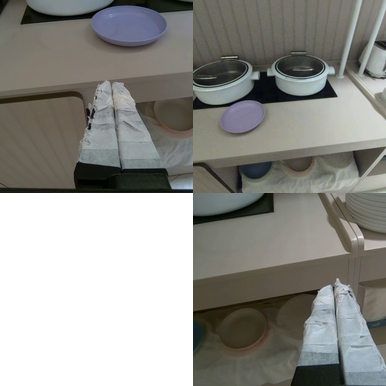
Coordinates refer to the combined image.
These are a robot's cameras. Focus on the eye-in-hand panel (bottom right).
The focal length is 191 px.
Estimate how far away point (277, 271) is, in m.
0.414
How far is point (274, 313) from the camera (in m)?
0.834
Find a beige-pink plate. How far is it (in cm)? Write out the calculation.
Pixel: (242, 328)
Endpoints: (223, 343), (263, 314)
Size in pixels = √((263 - 223)² + (343 - 314)²) = 49 px
Real size ≈ 19.2 cm
Depth = focal length · real size / size in pixels = 191 · 19.2 / 49 = 74.8 cm
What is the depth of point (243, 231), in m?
0.512
